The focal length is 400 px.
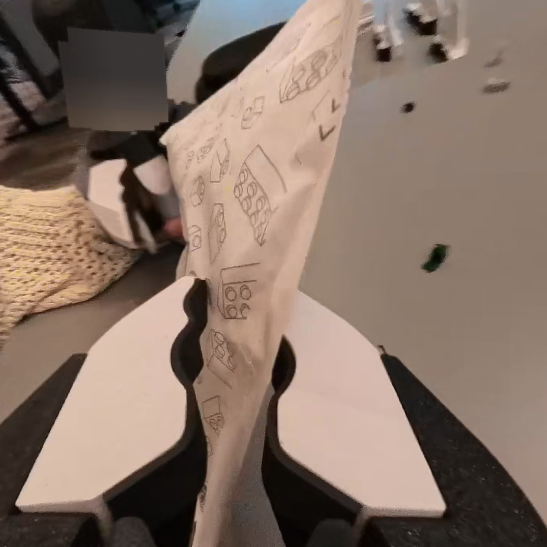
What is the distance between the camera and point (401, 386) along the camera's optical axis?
0.09 meters

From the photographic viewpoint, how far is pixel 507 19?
1.801ft

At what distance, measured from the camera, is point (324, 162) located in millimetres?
96

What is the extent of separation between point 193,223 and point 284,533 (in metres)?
0.16

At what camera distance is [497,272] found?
0.883ft

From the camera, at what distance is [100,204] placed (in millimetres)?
228

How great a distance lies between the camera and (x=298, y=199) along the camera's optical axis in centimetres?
9.9

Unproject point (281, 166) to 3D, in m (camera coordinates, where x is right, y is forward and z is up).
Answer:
(0.001, 0.106, 0.026)

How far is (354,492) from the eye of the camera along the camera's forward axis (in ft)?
0.20

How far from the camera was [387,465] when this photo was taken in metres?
0.07

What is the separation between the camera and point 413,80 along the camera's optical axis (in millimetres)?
460

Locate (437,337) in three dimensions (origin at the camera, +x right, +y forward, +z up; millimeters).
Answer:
(97, 248, -41)

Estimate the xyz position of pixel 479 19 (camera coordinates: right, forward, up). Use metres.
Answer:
(0.256, 0.570, 0.315)
